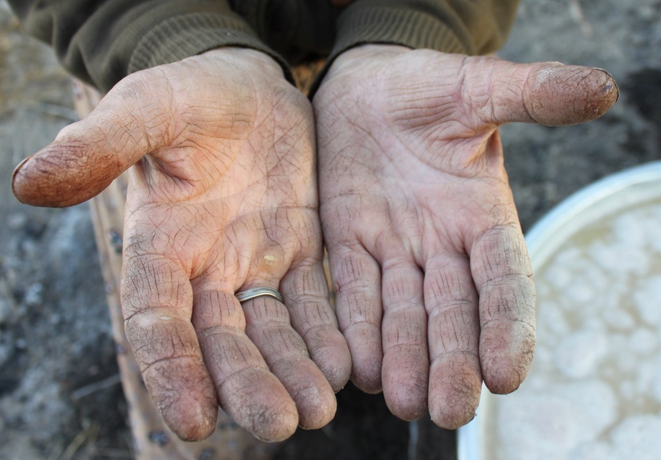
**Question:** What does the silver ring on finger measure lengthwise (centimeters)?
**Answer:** 2.2 cm

